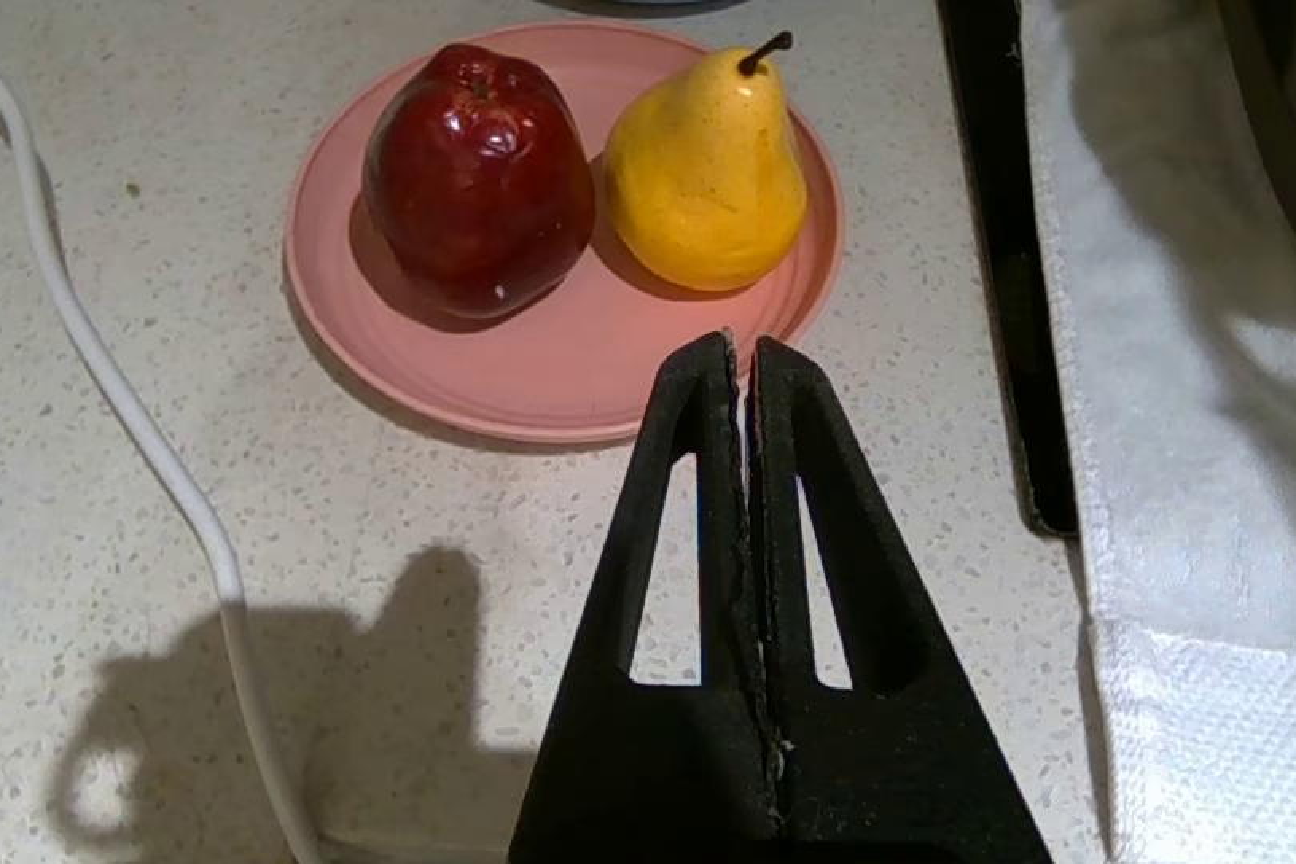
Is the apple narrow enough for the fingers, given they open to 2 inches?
no
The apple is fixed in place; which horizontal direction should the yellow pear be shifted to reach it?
left
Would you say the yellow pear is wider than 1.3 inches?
yes
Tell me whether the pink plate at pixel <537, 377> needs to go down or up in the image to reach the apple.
up
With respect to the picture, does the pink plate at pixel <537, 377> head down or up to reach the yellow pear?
up
